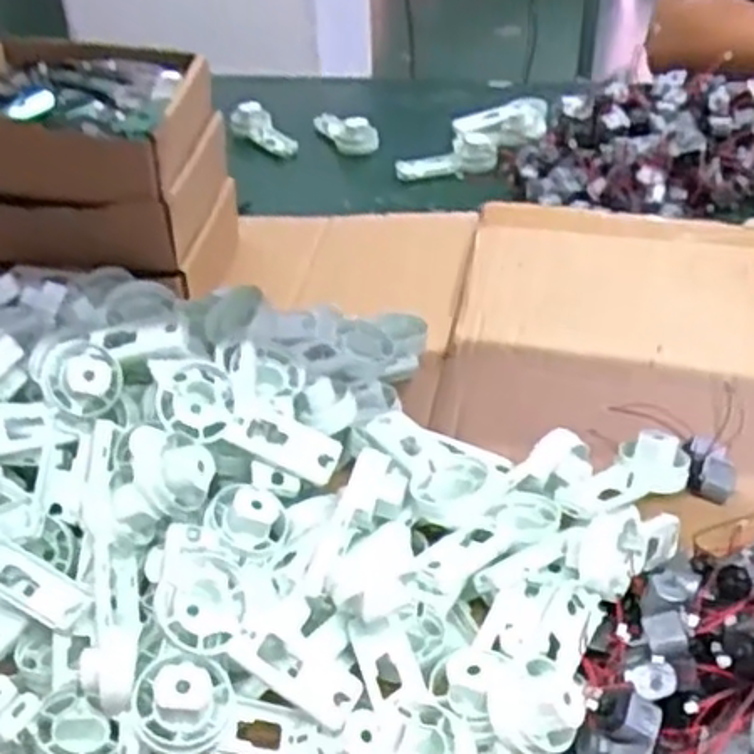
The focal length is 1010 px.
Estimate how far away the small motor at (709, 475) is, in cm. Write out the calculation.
Opposite edges: (710, 439), (710, 503)
Physical size: about 3.5 cm
Size in pixels = 503 - 439 = 64 px
Distance = focal length * physical size / size in pixels = 1010 * 3.5 / 64 = 55.2 cm
